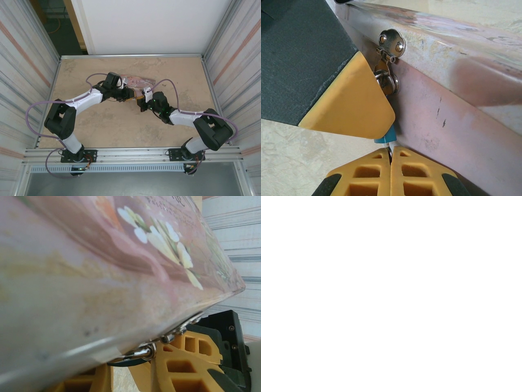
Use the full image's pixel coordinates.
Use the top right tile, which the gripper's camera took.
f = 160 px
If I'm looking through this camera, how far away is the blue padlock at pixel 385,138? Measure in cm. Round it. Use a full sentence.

The blue padlock at pixel 385,138 has a depth from the camera of 9cm.

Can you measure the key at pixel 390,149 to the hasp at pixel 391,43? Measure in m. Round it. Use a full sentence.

The actual distance between the key at pixel 390,149 and the hasp at pixel 391,43 is close to 0.06m.

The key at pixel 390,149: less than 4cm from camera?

no

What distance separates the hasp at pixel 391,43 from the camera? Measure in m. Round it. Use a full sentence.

From the lens, the hasp at pixel 391,43 is about 0.08m away.

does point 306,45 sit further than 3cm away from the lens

yes

